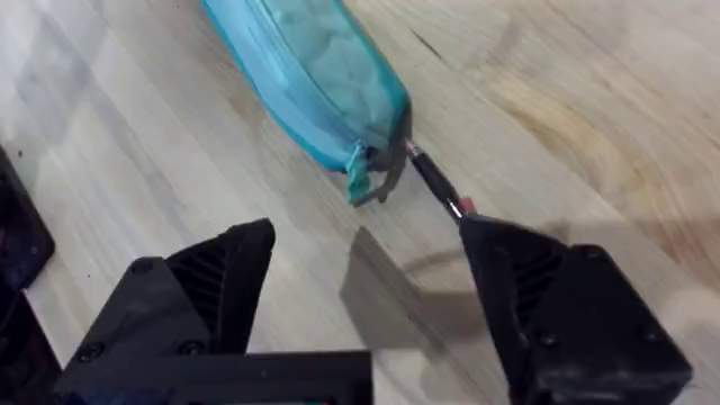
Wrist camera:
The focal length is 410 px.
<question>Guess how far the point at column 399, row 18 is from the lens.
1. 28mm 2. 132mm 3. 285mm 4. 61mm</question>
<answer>3.</answer>
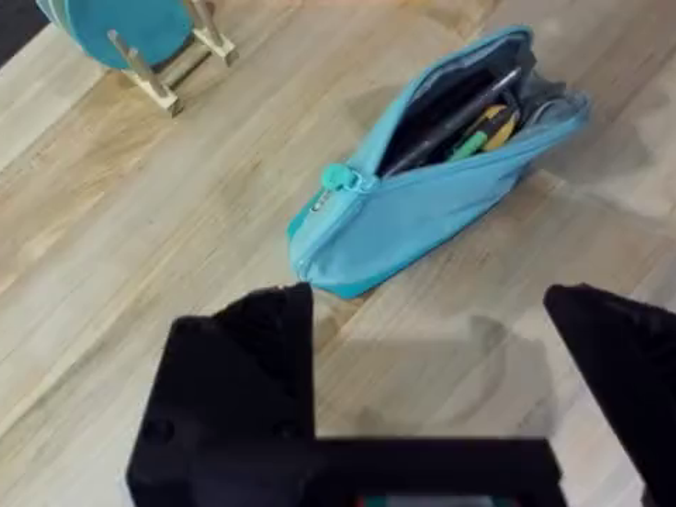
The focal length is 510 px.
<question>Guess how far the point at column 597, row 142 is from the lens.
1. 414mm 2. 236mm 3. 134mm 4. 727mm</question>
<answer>1.</answer>
